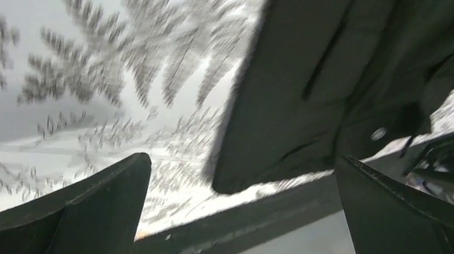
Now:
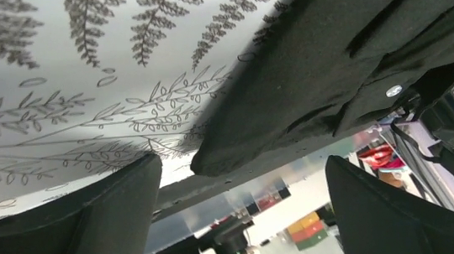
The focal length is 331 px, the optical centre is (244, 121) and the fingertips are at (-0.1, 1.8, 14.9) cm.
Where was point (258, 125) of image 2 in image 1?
[251, 151]
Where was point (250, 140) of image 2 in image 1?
[250, 165]
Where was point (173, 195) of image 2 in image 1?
[211, 234]
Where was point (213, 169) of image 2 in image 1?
[225, 186]
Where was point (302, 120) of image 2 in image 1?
[290, 151]
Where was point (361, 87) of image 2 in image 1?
[340, 128]
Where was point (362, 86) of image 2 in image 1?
[341, 127]
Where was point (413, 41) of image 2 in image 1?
[358, 86]
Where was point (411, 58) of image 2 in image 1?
[363, 99]
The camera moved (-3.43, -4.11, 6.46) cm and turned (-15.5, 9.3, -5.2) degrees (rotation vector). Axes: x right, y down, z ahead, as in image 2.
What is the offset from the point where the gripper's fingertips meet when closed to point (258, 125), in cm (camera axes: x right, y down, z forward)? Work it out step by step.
Match in image 1: (251, 151)
Lens distortion: small
Corrected for the turn = (251, 151) rotated by (15.5, -9.3, 5.2) degrees = (198, 59)
Parallax in y = 59 - 125 = -66 px
Pixels from centre = 59 - 121 = -62 px
Depth = (focal length × move down - pixels from centre × move ahead) / parallax = (331 × (-4.11) - (-62) × 6.46) / (-66) = (-1360.41 - (-400.52)) / (-66) = -959.89 / (-66) = 14.5 cm
Right of the camera = (x - centre x) × depth / focal length = (258 - 244) × 14.5 / 331 = 0.6 cm
Down from the camera = (y - centre y) × depth / focal length = (125 - 121) × 14.5 / 331 = 0.2 cm
From the fingertips = (right, down, depth) - fingertips = (0.6, 0.2, 14.5) - (-0.1, 1.8, 14.9) = (0.7, -1.6, -0.4) cm
Is that point where the fingertips would close? maybe
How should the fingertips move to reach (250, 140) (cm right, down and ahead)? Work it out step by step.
Match in image 1: (250, 165)
Lens distortion: small
Corrected for the turn = (250, 165) rotated by (15.5, -9.3, 5.2) degrees = (196, 73)
Parallax in y = 73 - 140 = -67 px
Pixels from centre = 73 - 121 = -48 px
Depth = (focal length × move down - pixels from centre × move ahead) / parallax = (331 × (-4.11) - (-48) × 6.46) / (-67) = (-1360.41 - (-310.08)) / (-67) = -1050.33 / (-67) = 15.7 cm
Right of the camera = (x - centre x) × depth / focal length = (250 - 244) × 15.7 / 331 = 0.3 cm
Down from the camera = (y - centre y) × depth / focal length = (140 - 121) × 15.7 / 331 = 0.9 cm
From the fingertips = (right, down, depth) - fingertips = (0.3, 0.9, 15.7) - (-0.1, 1.8, 14.9) = (0.4, -0.9, 0.8) cm
Is that point where the fingertips would close? maybe
